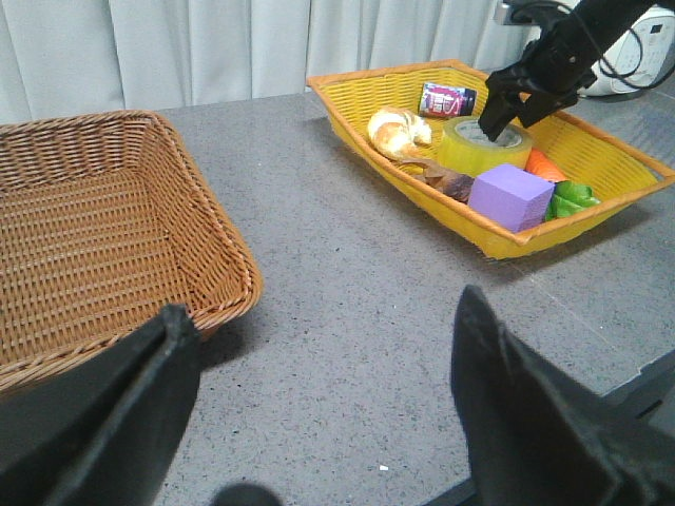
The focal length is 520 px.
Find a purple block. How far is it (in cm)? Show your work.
Location: (514, 197)
Edges: (474, 180), (544, 213)
Size in the image = √((544 − 474)² + (213 − 180)²) = 77 px
Actual size ≈ 8.0 cm
Distance from the camera = focal length × actual size / size in the image = 520 × 8.0 / 77 = 54.0 cm
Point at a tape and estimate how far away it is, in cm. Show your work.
Location: (467, 152)
Edges: (442, 139), (528, 158)
Size in the image = √((528 − 442)² + (158 − 139)²) = 88 px
Actual size ≈ 10.3 cm
Distance from the camera = focal length × actual size / size in the image = 520 × 10.3 / 88 = 60.9 cm
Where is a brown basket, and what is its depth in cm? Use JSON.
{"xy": [116, 231], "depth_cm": 49.8}
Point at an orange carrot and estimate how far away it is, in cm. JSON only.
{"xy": [540, 166], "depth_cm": 62.5}
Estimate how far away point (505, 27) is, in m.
1.016
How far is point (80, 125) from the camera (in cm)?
55.3
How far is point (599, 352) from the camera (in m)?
0.444
